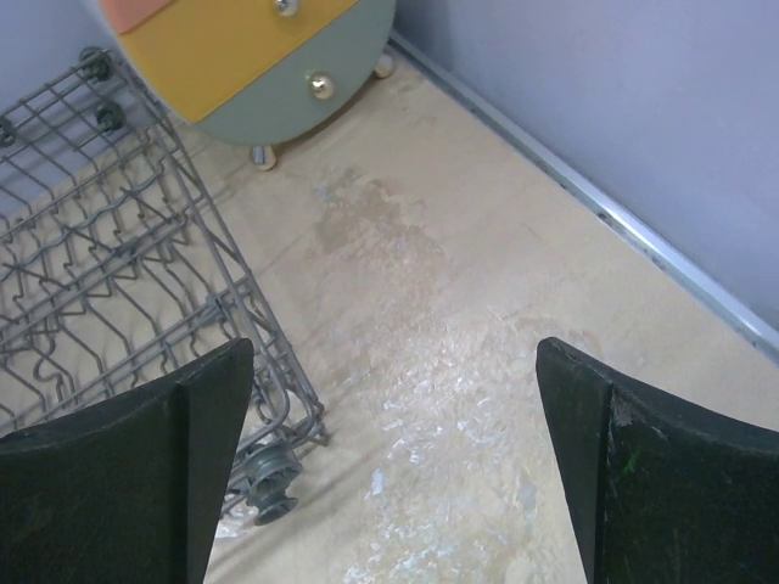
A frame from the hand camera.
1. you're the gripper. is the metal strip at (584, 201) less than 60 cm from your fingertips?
Yes
